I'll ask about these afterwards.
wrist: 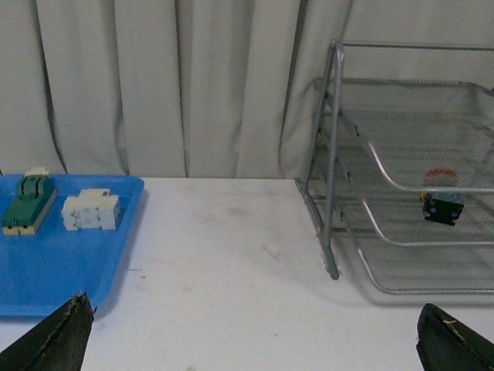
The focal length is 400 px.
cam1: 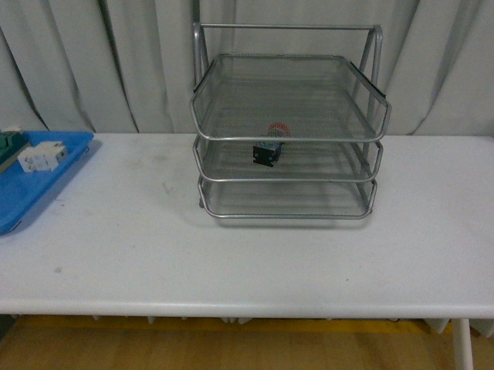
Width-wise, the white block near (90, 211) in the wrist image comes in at 3.1 in.
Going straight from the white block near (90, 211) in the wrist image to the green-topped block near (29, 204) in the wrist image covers 3.9 in.
